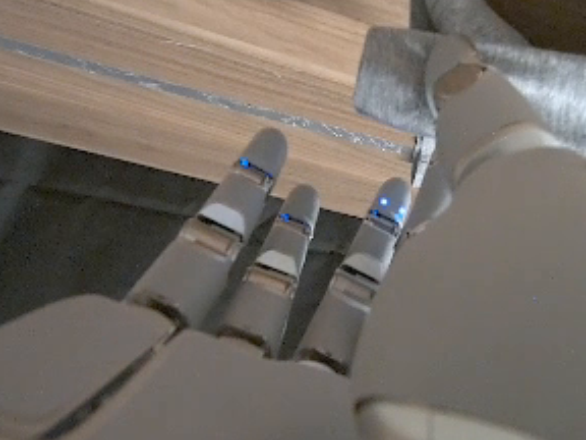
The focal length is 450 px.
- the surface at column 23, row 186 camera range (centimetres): 58.8
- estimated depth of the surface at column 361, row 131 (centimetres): 34.8
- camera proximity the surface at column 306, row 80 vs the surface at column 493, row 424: surface at column 493, row 424
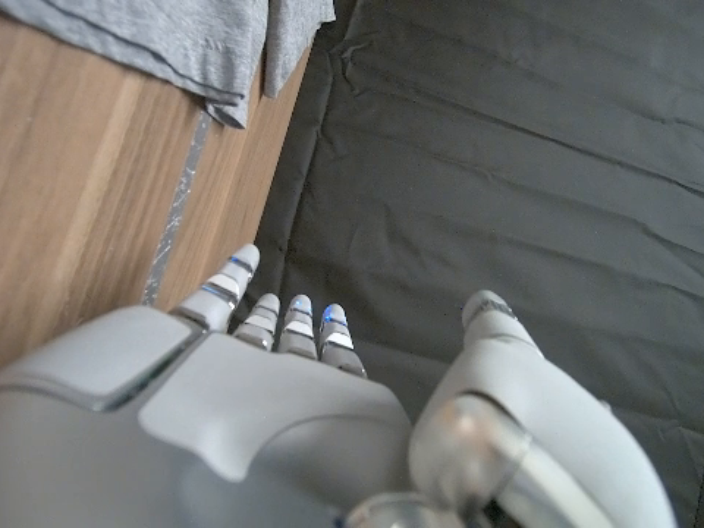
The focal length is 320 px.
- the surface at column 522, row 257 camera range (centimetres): 54.0
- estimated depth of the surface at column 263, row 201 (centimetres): 50.3
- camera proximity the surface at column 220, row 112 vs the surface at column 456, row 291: surface at column 220, row 112
